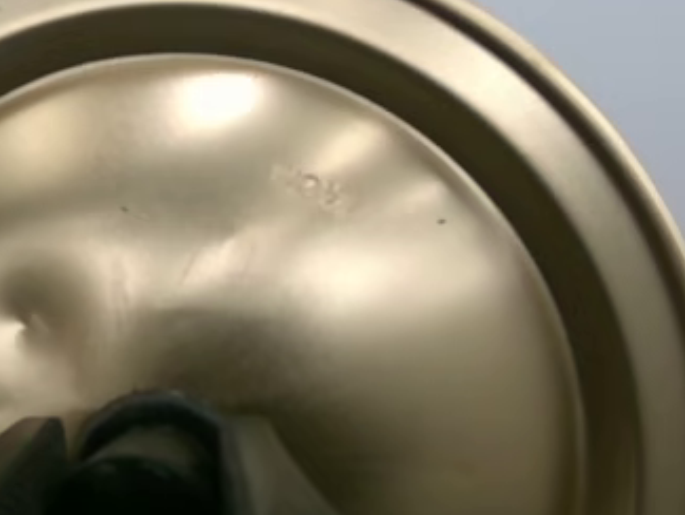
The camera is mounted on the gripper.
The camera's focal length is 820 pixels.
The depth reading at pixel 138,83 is 15 cm.
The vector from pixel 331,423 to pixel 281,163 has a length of 5 cm.
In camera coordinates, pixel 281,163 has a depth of 15 cm.
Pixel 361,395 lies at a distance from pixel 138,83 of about 7 cm.
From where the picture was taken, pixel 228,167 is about 15 cm away.
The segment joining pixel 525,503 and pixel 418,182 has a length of 6 cm.
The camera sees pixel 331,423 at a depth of 15 cm.
